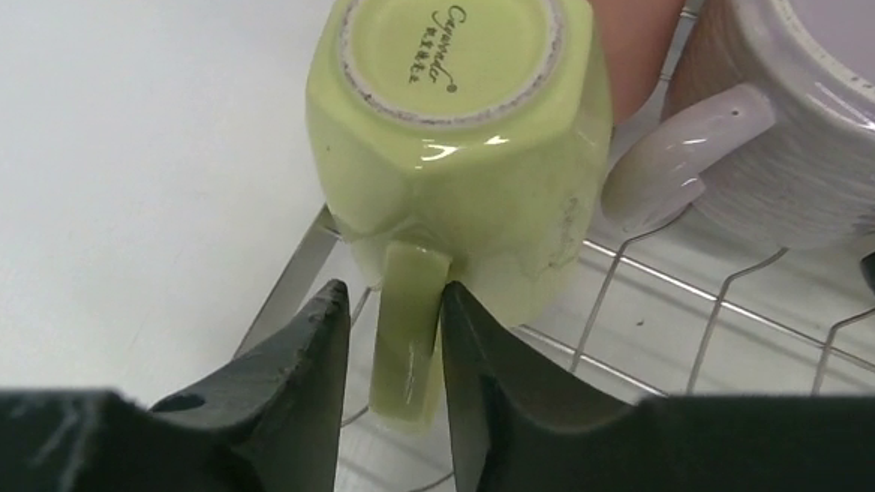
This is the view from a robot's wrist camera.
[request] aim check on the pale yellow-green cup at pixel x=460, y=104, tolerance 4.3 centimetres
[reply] no
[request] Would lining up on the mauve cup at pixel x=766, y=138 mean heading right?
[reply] yes
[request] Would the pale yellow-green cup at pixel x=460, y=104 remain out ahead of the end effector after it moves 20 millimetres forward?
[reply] no
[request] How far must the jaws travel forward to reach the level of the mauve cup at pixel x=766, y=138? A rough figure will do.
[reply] about 4 centimetres
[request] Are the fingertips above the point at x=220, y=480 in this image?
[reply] yes
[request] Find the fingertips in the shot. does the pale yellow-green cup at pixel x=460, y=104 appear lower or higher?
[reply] higher
